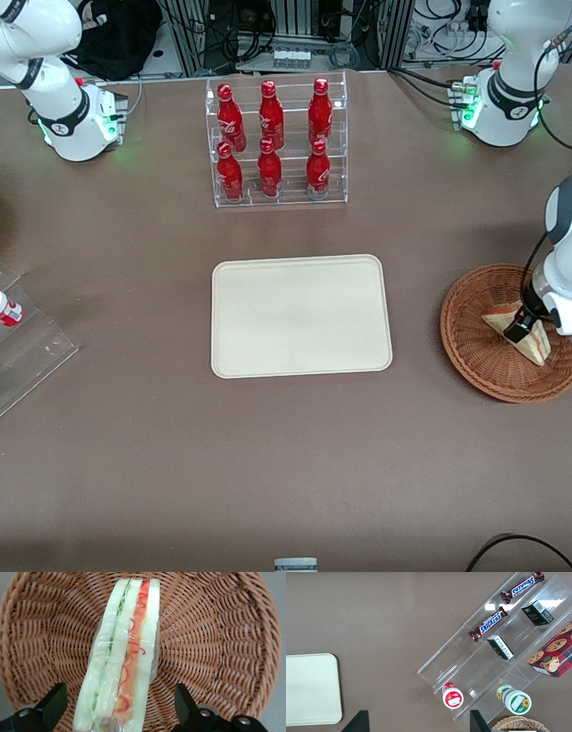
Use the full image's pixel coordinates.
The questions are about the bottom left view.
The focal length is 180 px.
Centering the claw on the basket near <220, 630> means moving it 11.5 cm to the right and 3.9 cm up.
In the wrist camera image, pointing straight at the sandwich near <125, 663> requires the gripper to move up.
Seen from the wrist camera, the sandwich near <125, 663> is offset from the fingertips by 0.4 cm to the right.
